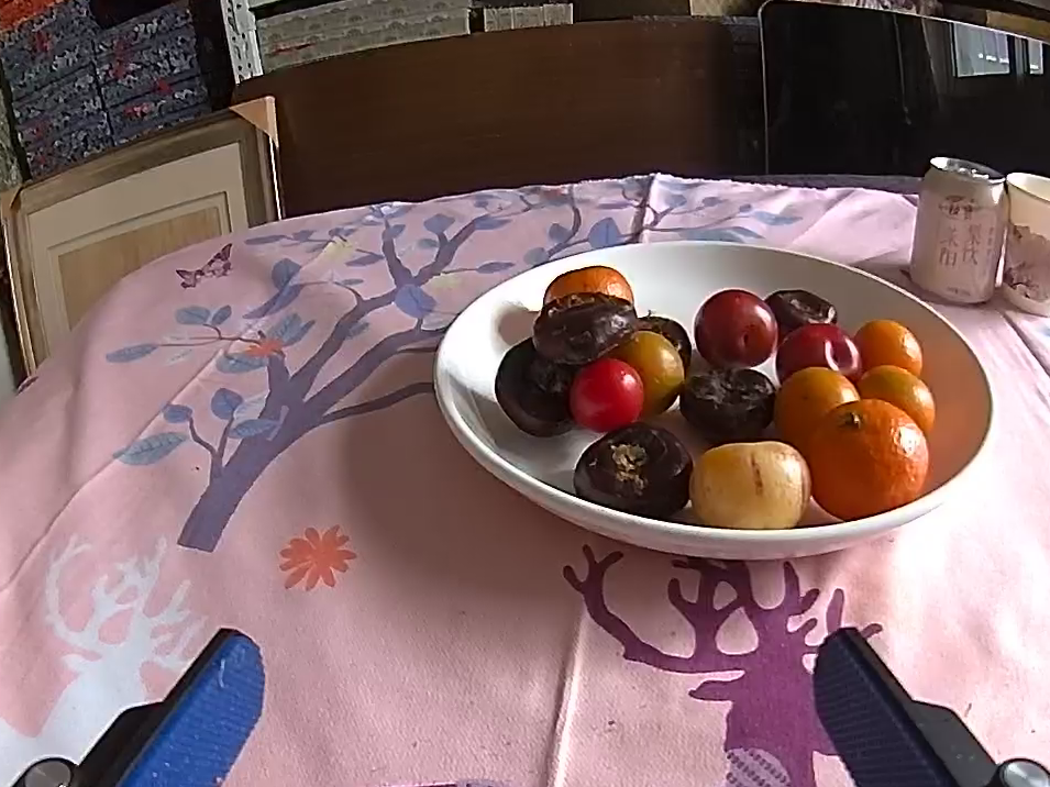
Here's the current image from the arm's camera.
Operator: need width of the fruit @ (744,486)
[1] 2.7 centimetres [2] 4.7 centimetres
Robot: [1] 2.7 centimetres
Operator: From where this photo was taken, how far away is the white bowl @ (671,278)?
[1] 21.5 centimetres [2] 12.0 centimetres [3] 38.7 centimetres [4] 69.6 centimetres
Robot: [3] 38.7 centimetres
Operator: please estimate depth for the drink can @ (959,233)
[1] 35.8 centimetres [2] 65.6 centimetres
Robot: [1] 35.8 centimetres
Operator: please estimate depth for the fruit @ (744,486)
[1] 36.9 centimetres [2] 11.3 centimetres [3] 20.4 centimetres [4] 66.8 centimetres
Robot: [3] 20.4 centimetres
